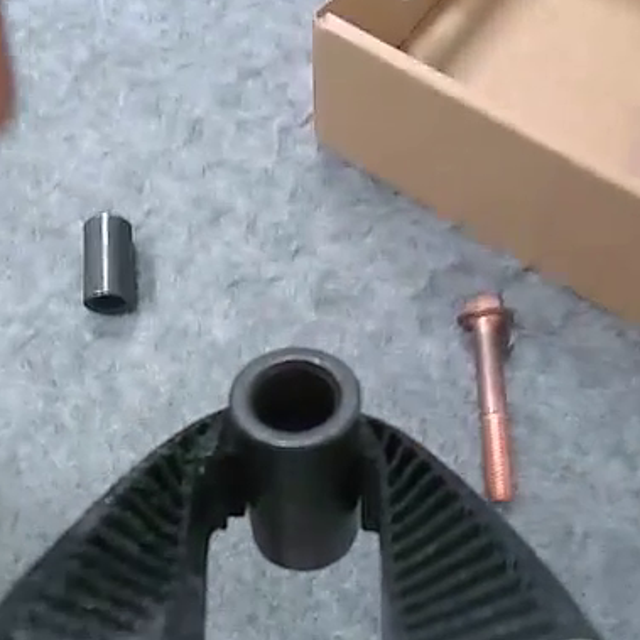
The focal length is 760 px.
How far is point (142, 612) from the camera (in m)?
0.089
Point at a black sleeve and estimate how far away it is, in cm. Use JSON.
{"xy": [298, 450], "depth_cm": 11.2}
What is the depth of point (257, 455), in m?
0.114
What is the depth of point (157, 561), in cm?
9.7
